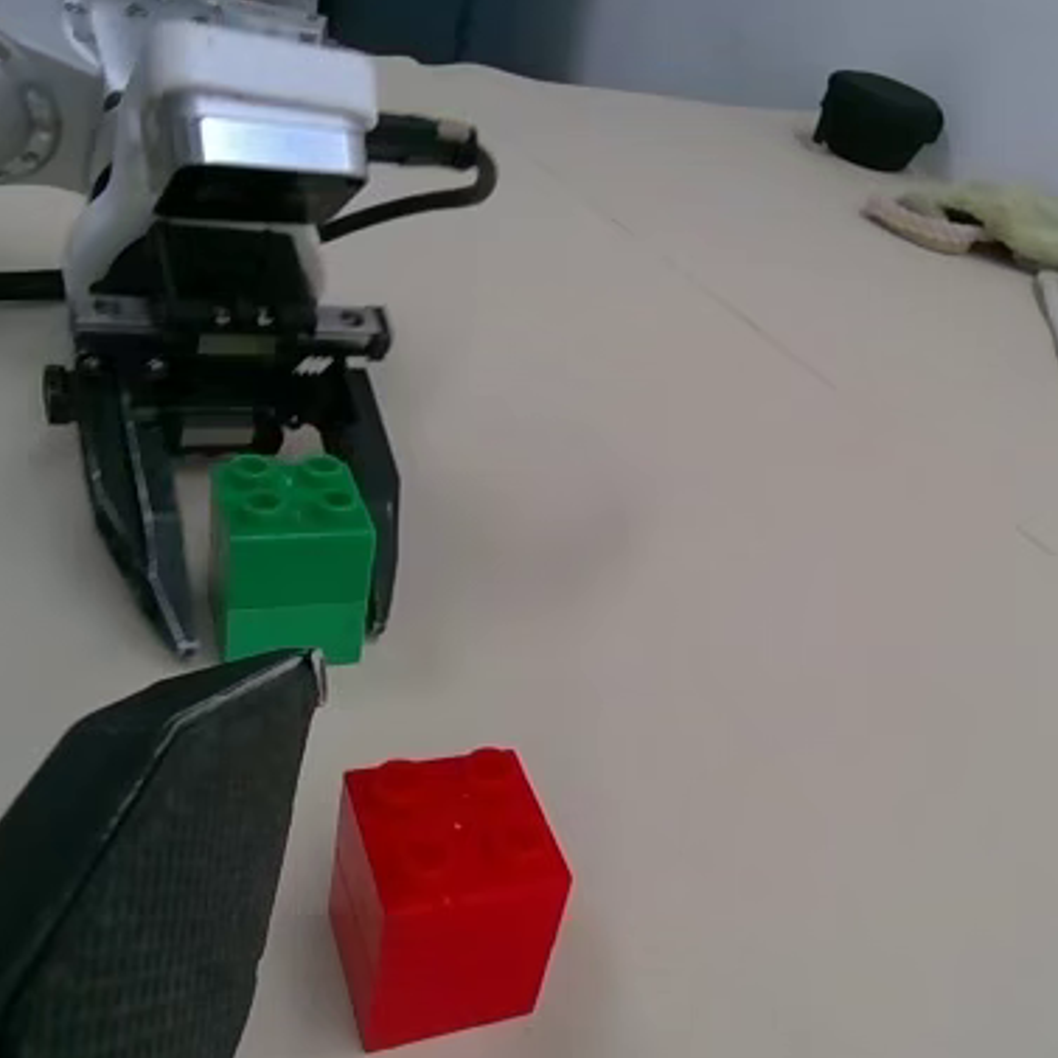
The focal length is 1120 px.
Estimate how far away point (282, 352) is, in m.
0.280
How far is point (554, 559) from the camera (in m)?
0.316
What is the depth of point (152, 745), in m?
0.071
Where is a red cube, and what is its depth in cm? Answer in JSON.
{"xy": [447, 896], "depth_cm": 17.0}
